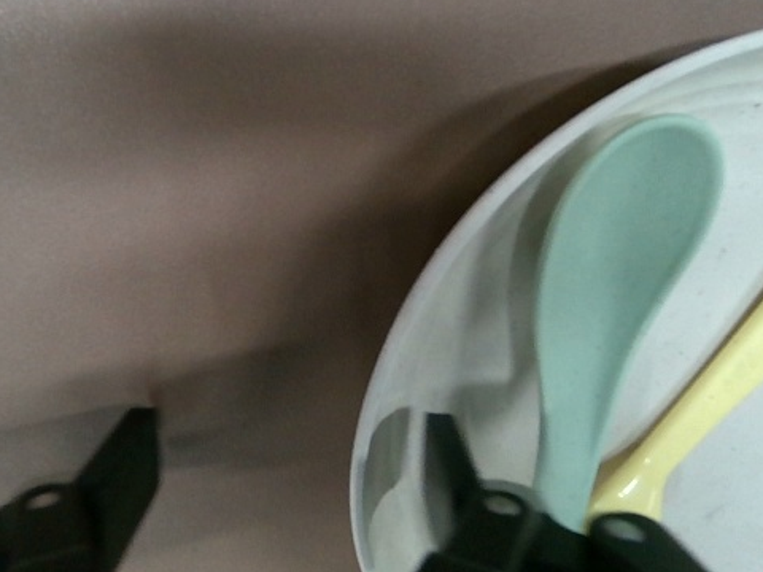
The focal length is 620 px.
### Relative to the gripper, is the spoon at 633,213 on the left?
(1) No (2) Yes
1

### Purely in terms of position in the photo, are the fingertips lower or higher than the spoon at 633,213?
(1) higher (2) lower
2

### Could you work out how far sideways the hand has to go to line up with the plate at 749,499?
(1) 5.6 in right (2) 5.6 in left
1

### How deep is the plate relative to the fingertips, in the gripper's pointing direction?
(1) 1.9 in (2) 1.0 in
2

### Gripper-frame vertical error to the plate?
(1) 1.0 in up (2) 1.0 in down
2

